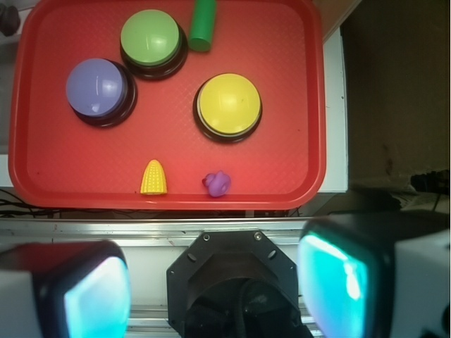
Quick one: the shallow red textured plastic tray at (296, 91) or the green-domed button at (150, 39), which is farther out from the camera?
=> shallow red textured plastic tray
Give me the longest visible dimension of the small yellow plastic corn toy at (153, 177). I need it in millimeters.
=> 43
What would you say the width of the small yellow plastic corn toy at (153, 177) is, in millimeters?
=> 27
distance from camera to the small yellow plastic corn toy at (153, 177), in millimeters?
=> 274
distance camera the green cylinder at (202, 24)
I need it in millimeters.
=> 280
